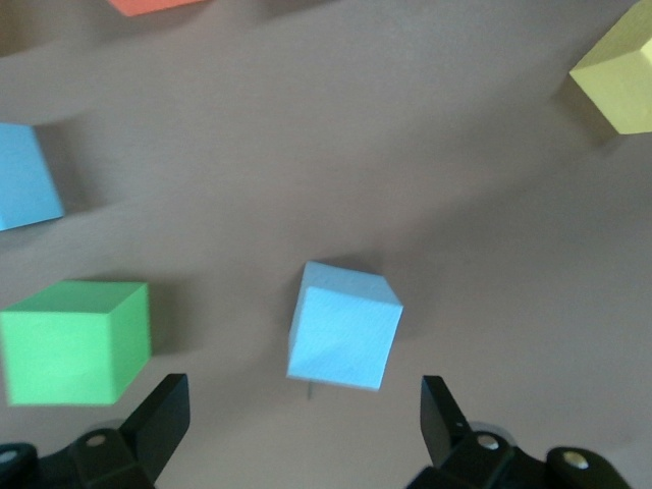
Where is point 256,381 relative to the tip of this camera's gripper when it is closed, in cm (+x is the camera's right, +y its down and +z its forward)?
(-4.6, 4.1, 14.2)

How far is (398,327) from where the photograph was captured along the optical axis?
0.996 ft

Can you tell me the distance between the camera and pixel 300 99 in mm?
263

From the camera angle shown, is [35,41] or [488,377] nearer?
[35,41]

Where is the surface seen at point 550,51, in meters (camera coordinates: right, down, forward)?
(0.151, -0.134, 0.267)

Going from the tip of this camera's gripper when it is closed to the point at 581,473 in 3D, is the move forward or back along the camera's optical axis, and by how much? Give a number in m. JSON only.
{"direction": "back", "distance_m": 0.074}

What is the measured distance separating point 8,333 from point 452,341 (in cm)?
29.4

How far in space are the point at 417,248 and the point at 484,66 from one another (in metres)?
0.132

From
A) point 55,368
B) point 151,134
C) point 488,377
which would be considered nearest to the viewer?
point 55,368

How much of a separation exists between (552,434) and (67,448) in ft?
1.197

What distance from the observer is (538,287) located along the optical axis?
305mm

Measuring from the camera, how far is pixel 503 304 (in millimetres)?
305

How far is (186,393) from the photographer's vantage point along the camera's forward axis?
0.503 ft

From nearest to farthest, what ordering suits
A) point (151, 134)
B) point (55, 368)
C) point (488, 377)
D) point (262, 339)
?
point (55, 368), point (151, 134), point (262, 339), point (488, 377)

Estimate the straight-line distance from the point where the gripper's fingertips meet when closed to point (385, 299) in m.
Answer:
0.096

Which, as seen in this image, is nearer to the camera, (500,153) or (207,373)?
(500,153)

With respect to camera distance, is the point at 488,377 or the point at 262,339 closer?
the point at 262,339

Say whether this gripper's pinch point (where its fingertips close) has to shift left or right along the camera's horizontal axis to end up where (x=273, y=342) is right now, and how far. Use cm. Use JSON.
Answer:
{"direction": "left", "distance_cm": 3.2}

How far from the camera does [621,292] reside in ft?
1.017

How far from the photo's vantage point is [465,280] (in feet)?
0.980

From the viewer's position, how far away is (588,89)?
269 mm

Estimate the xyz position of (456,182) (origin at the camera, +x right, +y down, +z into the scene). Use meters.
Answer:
(0.091, -0.047, 0.282)

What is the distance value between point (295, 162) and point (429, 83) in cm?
10.5

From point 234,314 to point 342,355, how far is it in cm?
9.6

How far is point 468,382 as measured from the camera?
31.8 centimetres

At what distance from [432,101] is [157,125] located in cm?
18.6

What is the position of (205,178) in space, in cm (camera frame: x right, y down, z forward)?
(-8.5, -4.8, 27.0)
